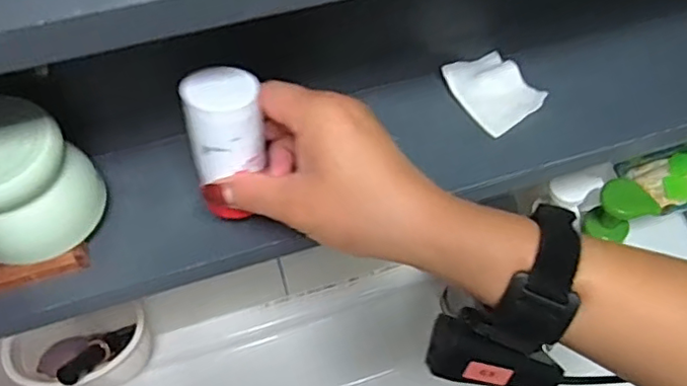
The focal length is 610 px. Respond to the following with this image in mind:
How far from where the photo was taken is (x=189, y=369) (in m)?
0.672

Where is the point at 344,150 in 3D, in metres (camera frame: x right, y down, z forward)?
(0.001, -0.019, 0.298)

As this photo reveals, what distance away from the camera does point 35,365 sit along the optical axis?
0.573 m

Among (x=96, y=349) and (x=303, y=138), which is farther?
(x=96, y=349)

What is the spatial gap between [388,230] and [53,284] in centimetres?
20.3

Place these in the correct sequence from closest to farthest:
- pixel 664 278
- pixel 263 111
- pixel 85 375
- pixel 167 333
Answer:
pixel 664 278
pixel 263 111
pixel 85 375
pixel 167 333

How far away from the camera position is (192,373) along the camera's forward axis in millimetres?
672

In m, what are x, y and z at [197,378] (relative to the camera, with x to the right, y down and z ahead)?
(-0.162, 0.208, 0.673)

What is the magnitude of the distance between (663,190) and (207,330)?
1.736 ft

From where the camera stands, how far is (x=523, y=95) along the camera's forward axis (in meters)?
0.422

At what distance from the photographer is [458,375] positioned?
0.309 metres

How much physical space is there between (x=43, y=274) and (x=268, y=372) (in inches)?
14.77

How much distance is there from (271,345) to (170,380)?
11.3 centimetres

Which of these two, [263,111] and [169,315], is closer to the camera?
[263,111]

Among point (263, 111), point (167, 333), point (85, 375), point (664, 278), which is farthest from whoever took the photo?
point (167, 333)

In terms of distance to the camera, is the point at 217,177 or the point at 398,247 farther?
the point at 217,177

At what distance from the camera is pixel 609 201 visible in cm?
58.9

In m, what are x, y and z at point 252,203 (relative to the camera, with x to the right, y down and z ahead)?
(-0.046, 0.007, 0.322)

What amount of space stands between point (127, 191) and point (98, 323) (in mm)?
283

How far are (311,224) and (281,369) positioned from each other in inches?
17.19

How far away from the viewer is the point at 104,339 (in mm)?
578

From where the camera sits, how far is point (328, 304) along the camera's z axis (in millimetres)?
697

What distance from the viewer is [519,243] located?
0.925ft
